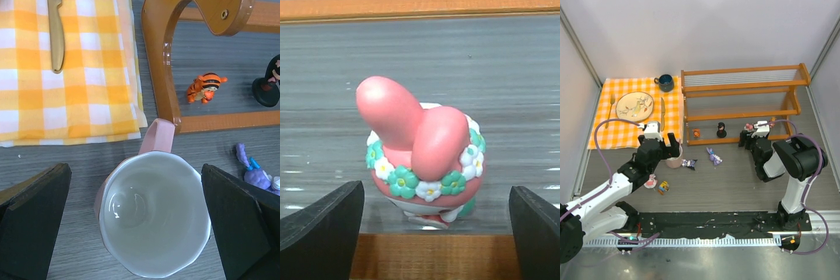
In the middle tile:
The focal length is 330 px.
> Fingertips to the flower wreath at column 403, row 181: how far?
about 41 mm
